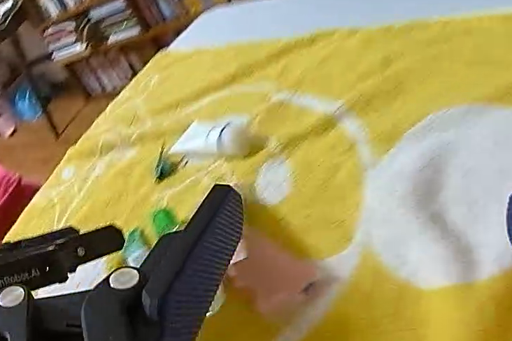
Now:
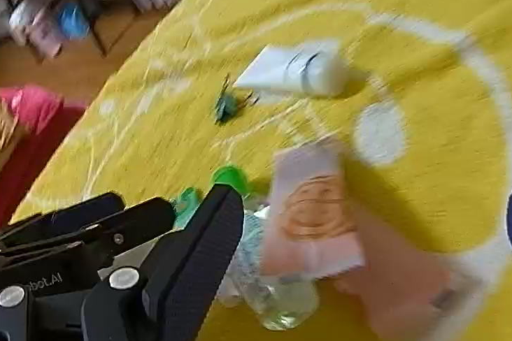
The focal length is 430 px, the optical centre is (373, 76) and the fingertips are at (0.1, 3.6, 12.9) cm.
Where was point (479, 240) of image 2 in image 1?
[338, 249]
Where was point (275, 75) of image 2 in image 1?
[198, 142]
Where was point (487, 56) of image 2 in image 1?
[356, 118]
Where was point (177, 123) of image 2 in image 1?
[125, 182]
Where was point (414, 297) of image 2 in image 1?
[290, 288]
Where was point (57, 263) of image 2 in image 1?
[38, 262]
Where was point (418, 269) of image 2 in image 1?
[294, 270]
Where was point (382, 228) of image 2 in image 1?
[270, 245]
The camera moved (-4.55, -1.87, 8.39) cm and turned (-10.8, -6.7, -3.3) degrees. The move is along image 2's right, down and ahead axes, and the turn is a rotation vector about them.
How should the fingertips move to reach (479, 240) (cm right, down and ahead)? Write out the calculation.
In image 1: (338, 249)
Lens distortion: too large to triangulate
Depth ≈ 18.7 cm
Right of the camera ≈ 5.0 cm
Down from the camera ≈ 7.7 cm
Offset = (right, down, depth) - fingertips = (5.0, 7.7, 18.7) - (0.1, 3.6, 12.9) = (4.9, 4.1, 5.8) cm
Between the fingers? no
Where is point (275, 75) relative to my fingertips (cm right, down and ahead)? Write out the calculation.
In image 1: (198, 142)
Lens distortion: too large to triangulate
Depth ≈ 30.3 cm
Right of the camera ≈ -7.1 cm
Down from the camera ≈ -0.1 cm
Offset = (right, down, depth) - fingertips = (-7.1, -0.1, 30.3) - (0.1, 3.6, 12.9) = (-7.2, -3.7, 17.4) cm
Between the fingers? no
